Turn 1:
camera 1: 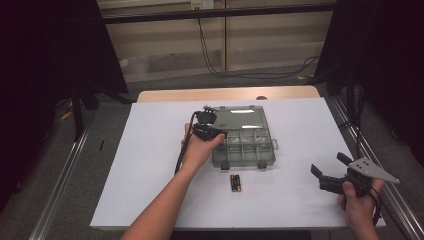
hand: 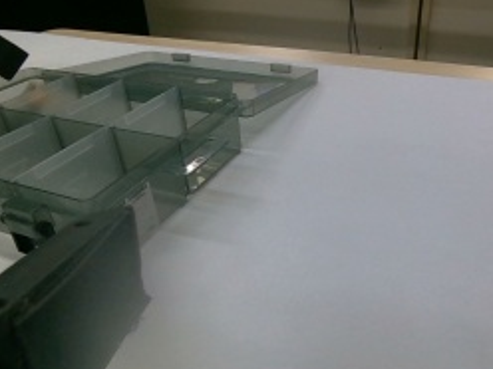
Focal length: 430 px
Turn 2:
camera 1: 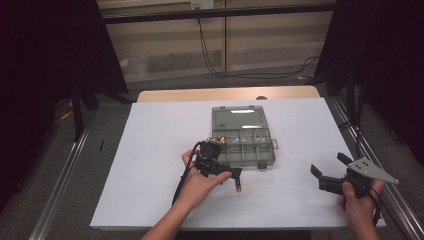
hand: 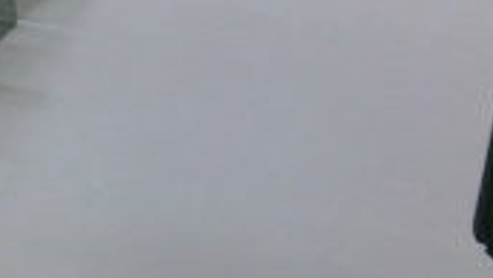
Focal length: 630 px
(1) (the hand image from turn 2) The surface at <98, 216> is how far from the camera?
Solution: around 20 centimetres
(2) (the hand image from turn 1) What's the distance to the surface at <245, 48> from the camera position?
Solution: around 58 centimetres
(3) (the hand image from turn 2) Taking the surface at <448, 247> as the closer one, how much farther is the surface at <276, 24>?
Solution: around 10 centimetres
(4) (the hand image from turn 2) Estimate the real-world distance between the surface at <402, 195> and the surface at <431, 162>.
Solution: around 2 centimetres
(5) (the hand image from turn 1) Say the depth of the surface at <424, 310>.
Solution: around 17 centimetres
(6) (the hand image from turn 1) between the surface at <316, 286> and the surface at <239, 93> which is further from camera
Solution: the surface at <239, 93>
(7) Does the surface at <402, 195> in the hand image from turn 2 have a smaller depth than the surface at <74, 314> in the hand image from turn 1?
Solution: no
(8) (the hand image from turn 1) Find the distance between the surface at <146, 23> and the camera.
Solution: around 150 centimetres
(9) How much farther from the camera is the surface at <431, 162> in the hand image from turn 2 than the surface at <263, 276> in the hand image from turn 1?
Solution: 3 centimetres
